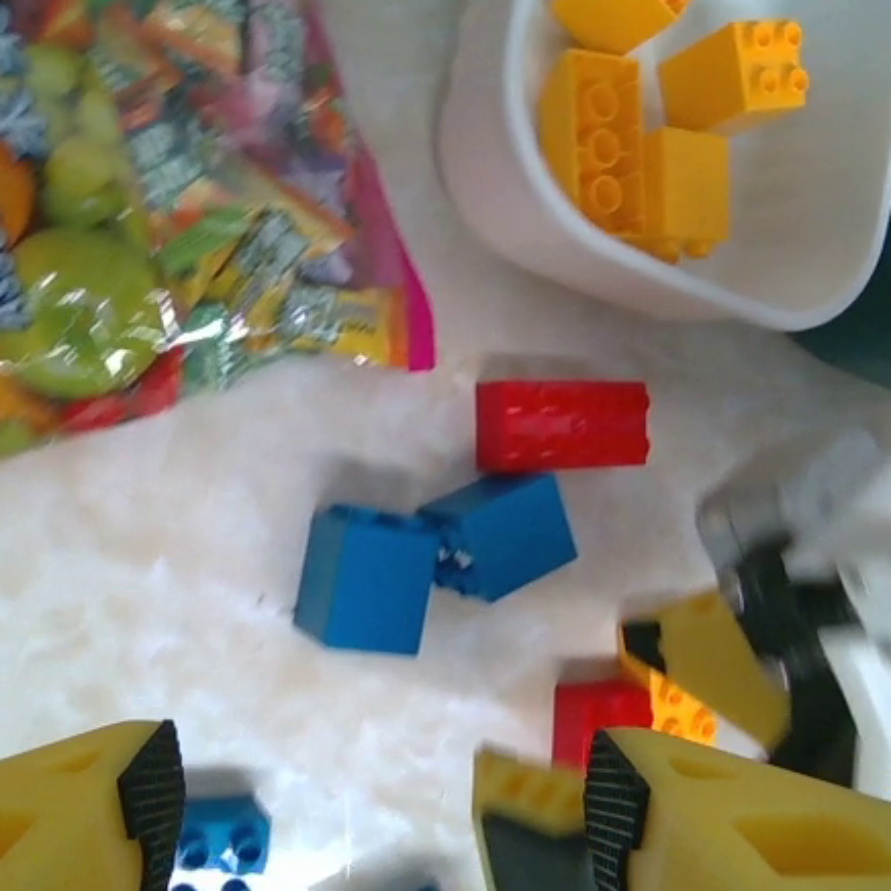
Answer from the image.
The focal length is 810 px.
left or right from the fingertips to the candy bag at (45, 219) = Left
the candy bag at (45, 219) camera depth = 18.6 cm
Up/down to aim the fingers at the candy bag at (45, 219) (camera frame) = Up
